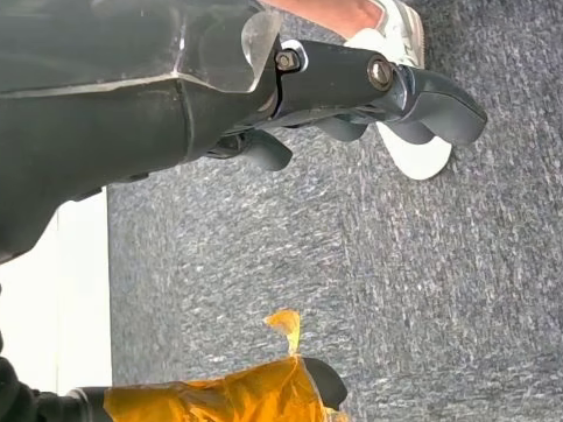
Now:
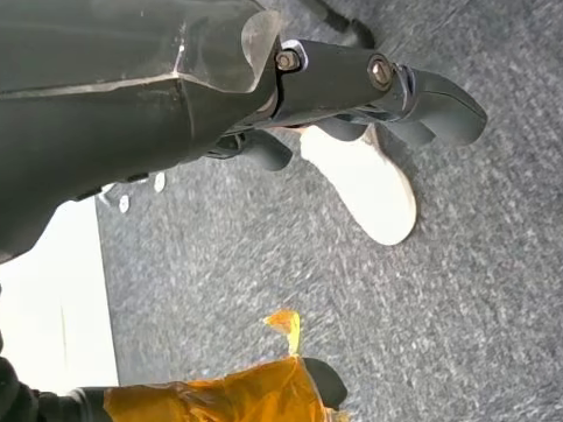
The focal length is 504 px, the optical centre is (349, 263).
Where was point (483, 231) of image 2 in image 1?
[518, 185]
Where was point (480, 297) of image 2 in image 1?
[499, 253]
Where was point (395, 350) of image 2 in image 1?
[399, 287]
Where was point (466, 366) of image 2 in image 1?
[469, 319]
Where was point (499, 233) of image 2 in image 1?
[535, 192]
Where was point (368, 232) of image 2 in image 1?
[395, 162]
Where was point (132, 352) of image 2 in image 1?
[125, 234]
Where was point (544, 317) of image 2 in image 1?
[562, 288]
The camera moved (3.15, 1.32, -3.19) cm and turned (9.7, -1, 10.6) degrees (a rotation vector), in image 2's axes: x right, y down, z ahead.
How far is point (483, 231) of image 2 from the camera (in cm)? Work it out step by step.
In image 1: (518, 185)
Lens distortion: small
Without the rotation = (518, 185) rotated by (-9.7, 1, -10.6) degrees = (516, 240)
Disparity in x = 516 - 483 = 33 px
Pixels from centre = 516 - 349 = 167 px
Depth = (focal length × move right - pixels from centre × move ahead) / disparity = (504 × 3.15 - 167 × (-3.19)) / 33 = (1587.6 - (-532.73)) / 33 = 2120.33 / 33 = 64.3 cm
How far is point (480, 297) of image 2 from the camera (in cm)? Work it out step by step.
In image 1: (499, 253)
Lens distortion: small
Without the rotation = (499, 253) rotated by (-9.7, 1, -10.6) degrees = (513, 310)
Disparity in x = 513 - 480 = 33 px
Pixels from centre = 513 - 349 = 164 px
Depth = (focal length × move right - pixels from centre × move ahead) / disparity = (504 × 3.15 - 164 × (-3.19)) / 33 = (1587.6 - (-523.16)) / 33 = 2110.76 / 33 = 64.0 cm
